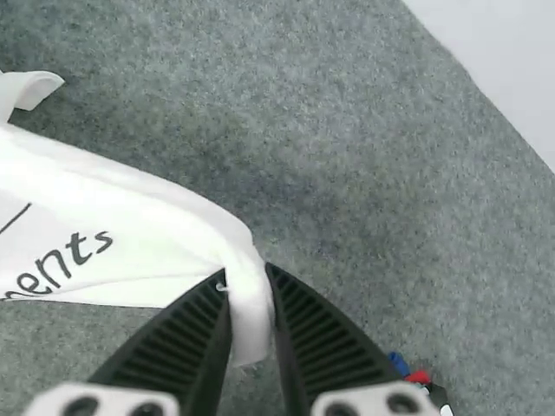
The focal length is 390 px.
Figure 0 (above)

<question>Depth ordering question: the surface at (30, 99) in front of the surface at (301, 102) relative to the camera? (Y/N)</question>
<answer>Y</answer>
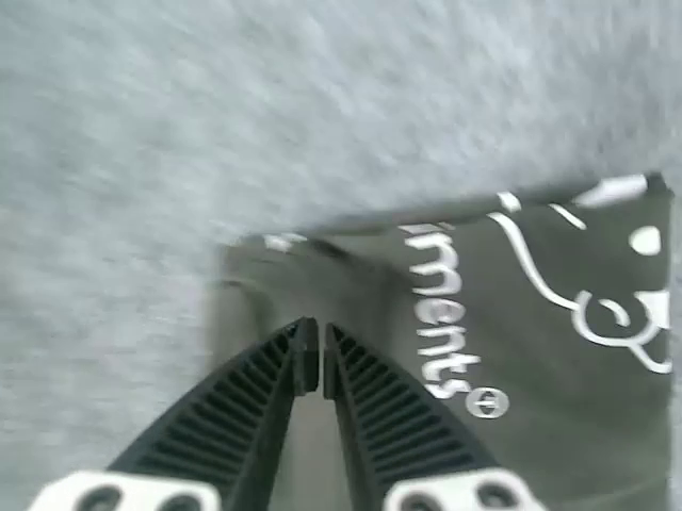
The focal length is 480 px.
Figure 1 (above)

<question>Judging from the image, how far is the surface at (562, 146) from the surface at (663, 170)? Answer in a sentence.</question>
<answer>It comes to 0.04 m.</answer>
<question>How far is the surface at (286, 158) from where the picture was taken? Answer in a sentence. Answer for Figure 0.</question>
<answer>Its depth is about 0.29 m.</answer>
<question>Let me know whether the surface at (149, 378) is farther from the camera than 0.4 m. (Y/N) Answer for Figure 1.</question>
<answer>N</answer>
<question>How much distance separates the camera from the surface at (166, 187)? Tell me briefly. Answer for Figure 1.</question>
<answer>Somewhere near 0.17 m.</answer>
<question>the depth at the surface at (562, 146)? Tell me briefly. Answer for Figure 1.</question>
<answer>Around 0.18 m.</answer>
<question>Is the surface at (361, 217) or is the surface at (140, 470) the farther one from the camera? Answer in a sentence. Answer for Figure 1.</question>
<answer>The surface at (361, 217), it's more distant.</answer>
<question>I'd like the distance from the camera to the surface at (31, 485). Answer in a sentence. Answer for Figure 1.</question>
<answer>It's about 0.19 m away.</answer>
